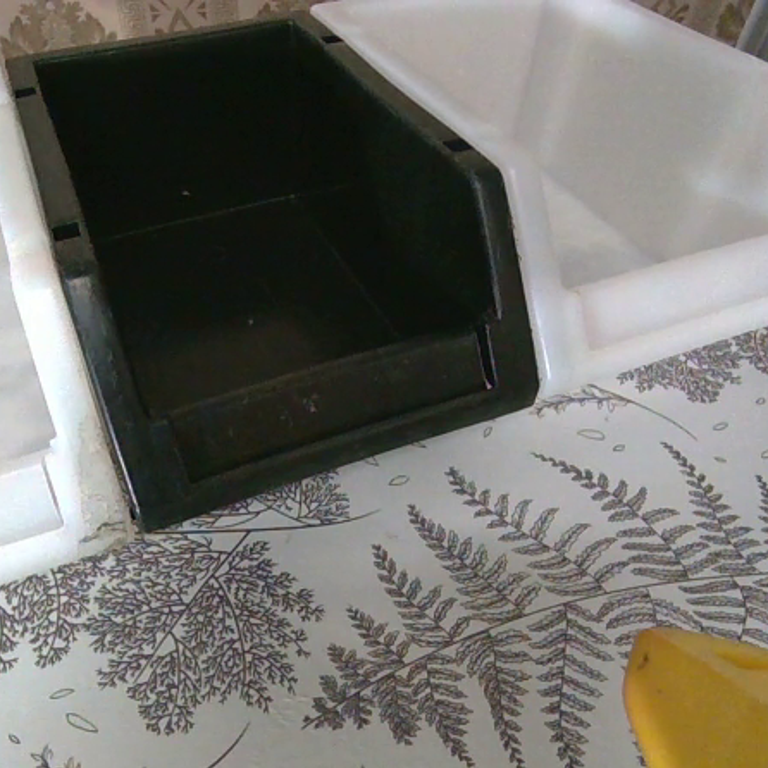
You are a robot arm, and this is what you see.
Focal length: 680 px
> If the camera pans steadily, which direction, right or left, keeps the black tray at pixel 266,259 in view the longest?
Left
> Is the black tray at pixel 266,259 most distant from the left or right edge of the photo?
Right
